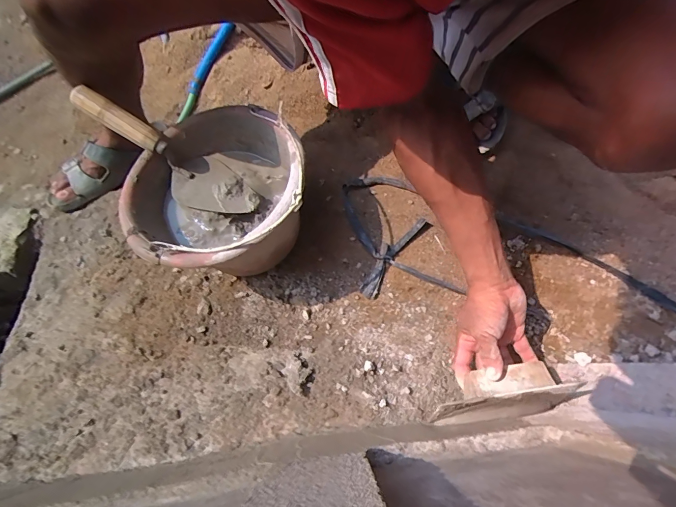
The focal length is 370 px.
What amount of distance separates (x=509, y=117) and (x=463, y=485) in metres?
0.515

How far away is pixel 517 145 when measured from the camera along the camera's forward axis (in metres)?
0.573

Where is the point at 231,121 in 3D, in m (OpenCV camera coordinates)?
(-0.152, -0.189, 0.526)

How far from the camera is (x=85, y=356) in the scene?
534 mm

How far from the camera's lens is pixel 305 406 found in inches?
19.66

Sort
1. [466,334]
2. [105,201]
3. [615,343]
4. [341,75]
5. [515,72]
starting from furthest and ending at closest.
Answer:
[105,201] > [615,343] > [466,334] > [515,72] > [341,75]

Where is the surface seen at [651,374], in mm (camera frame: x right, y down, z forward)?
(408, 157, 480)

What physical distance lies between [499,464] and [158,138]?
53.3 cm

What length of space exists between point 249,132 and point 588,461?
0.525 metres

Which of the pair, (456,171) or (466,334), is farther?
(466,334)

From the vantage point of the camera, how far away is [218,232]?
527 millimetres

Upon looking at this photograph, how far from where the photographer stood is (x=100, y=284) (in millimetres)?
586

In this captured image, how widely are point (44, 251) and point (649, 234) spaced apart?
975 mm

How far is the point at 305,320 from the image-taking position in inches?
21.66

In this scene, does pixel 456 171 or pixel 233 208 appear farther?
pixel 233 208

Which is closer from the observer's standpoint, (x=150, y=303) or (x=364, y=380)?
(x=364, y=380)

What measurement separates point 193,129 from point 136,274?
0.827 feet

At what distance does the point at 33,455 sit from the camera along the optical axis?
0.468 metres

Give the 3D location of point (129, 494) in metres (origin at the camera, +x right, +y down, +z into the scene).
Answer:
(-0.190, 0.220, 0.335)

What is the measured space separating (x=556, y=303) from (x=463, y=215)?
0.754ft

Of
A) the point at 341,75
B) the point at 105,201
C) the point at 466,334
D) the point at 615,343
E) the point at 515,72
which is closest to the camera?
the point at 341,75

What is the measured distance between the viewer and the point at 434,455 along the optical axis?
344 millimetres

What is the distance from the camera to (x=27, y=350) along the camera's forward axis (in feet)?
1.763
